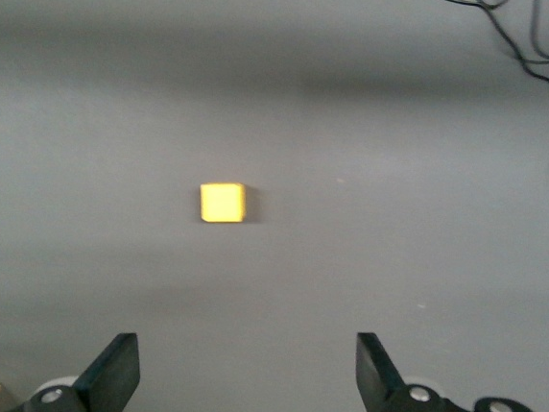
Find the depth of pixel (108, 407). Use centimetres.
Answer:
Depth: 12.1 centimeters.
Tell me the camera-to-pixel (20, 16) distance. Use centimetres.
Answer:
It's about 52.5 centimeters away.
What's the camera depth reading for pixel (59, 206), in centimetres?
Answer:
55.5 centimeters from the camera.
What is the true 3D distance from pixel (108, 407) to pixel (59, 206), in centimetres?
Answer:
Somewhere around 51.7 centimeters.
